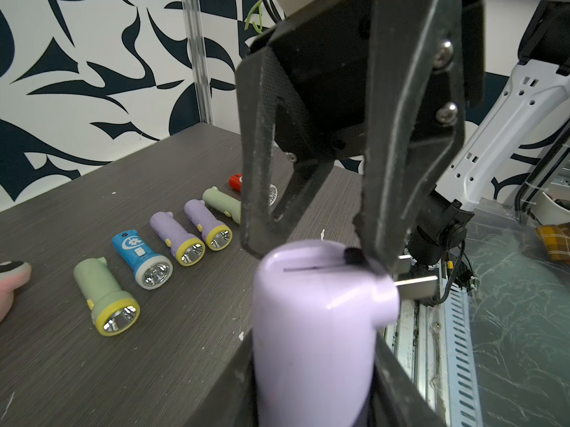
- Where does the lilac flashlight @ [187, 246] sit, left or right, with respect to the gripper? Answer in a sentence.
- The lilac flashlight @ [187, 246] lies to the gripper's left.
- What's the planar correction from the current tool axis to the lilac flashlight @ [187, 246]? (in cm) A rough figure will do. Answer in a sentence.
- To line the gripper up with the lilac flashlight @ [187, 246] in its own frame, it should move 20 centimeters to the left and 14 centimeters down.
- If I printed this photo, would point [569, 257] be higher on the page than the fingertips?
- Yes.
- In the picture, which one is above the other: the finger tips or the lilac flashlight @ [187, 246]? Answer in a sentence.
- The lilac flashlight @ [187, 246] appears above the finger tips in the picture.
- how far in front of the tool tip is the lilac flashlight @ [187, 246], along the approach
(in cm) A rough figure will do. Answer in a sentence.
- Depth-wise, along the approach, the lilac flashlight @ [187, 246] lies in front of the fingers by 26 centimeters.
